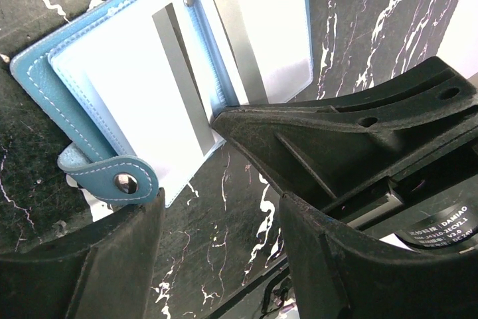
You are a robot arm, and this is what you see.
### Determine whether the blue case at pixel column 35, row 74 is positioned to the right of the gripper in the frame. Answer yes or no.
No

